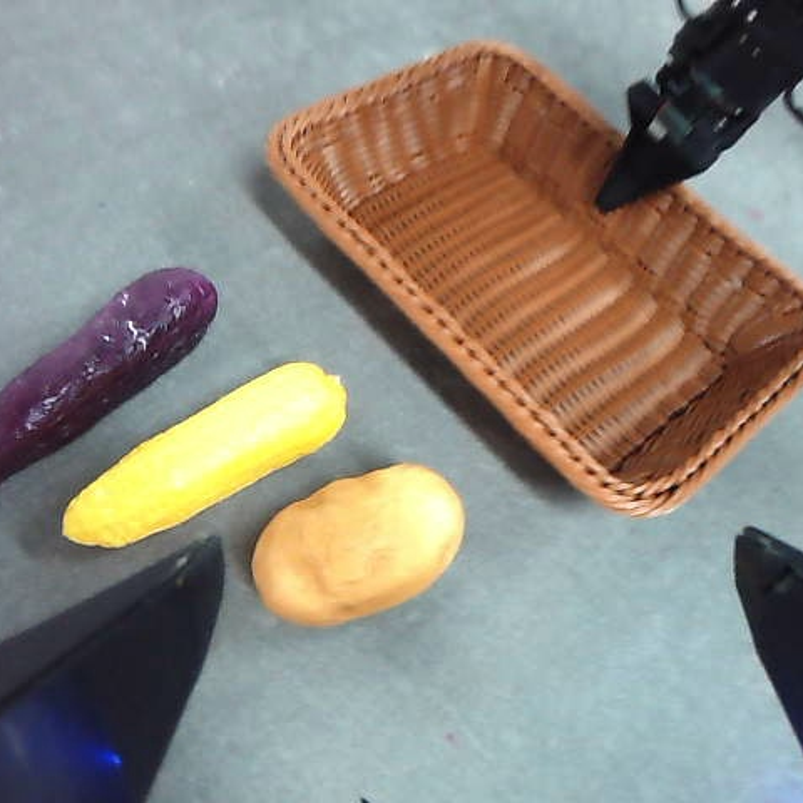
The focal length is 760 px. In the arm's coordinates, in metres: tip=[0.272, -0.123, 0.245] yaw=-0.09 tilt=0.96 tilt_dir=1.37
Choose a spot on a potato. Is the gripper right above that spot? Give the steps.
Potato: pixel (357, 542)
Where the gripper would land: (404, 769)
Gap right in the picture ≈ -0.027 m
Gap up in the picture ≈ 0.075 m
Picture right, in the arm's axes = (cos(yaw), sin(yaw)) = (cos(-0.09), sin(-0.09)) = (0.996, -0.090)
Picture up, in the arm's axes = (-sin(yaw), cos(yaw)) = (0.090, 0.996)
Move = gap right · picture right + gap up · picture up = -0.027 · (0.996, -0.090) + 0.075 · (0.090, 0.996) = (-0.020, 0.077) m
New position = tip + move = (0.272, -0.123) + (-0.020, 0.077) = (0.252, -0.046) m
Length of the move = √((-0.020)² + 0.077²) = 0.080 m
Lined up (within 0.02 m)? 0.080 ≥ 0.02, so no
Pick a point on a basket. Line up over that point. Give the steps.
Basket: pixel (521, 285)
Where the gripper would land: (404, 769)
Gap right in the picture ≈ 0.056 m
Gap up in the picture ≈ 0.269 m
Picture right, in the arm's axes = (cos(yaw), sin(yaw)) = (cos(-0.09), sin(-0.09)) = (0.996, -0.090)
Picture up, in the arm's axes = (-sin(yaw), cos(yaw)) = (0.090, 0.996)
Move = gap right · picture right + gap up · picture up = 0.056 · (0.996, -0.090) + 0.269 · (0.090, 0.996) = (0.080, 0.263) m
New position = tip + move = (0.272, -0.123) + (0.080, 0.263) = (0.352, 0.140) m
Length of the move = √(0.080² + 0.263²) = 0.275 m
Lined up to begin with (within 0.02 m)? 0.275 ≥ 0.02, so no
